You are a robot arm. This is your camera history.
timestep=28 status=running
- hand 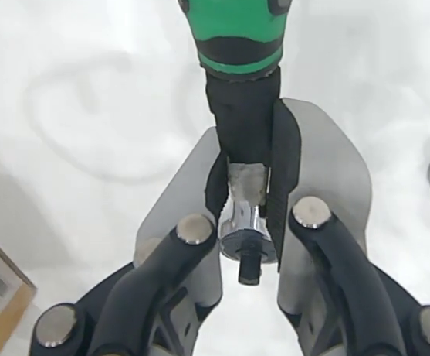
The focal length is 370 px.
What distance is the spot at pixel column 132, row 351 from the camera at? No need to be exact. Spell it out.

three inches

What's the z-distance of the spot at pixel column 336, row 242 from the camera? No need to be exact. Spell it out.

three inches

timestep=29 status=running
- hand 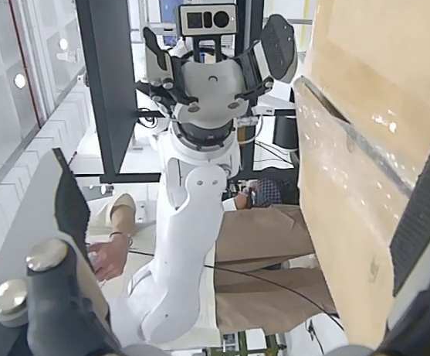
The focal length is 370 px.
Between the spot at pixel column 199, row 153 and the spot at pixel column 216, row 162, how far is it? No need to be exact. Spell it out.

one inch

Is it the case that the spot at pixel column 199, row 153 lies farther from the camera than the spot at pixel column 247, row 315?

no

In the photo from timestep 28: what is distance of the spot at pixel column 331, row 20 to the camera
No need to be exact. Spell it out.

five inches

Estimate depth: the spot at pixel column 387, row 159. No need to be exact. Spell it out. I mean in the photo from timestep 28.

seven inches

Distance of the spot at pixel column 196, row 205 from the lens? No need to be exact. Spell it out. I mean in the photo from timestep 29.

nineteen inches

